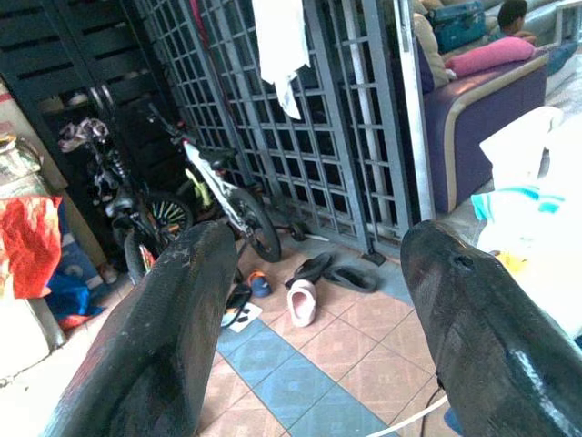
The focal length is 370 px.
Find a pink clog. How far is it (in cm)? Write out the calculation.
Location: (302, 302)
Opposite edges: (301, 279), (301, 327)
Apparent size = 327 - 279 = 48 px
Physical size ≈ 16.7 cm
Depth = focal length * physical size / apparent size = 370 * 16.7 / 48 = 128.7 cm
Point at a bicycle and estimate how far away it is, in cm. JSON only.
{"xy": [217, 194], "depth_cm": 176.3}
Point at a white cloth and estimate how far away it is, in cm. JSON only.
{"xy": [279, 42], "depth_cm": 121.9}
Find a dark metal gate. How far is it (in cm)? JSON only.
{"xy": [300, 118], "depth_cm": 145.0}
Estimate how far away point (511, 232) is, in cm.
30.0
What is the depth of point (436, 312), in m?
0.08
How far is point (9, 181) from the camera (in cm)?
153.5
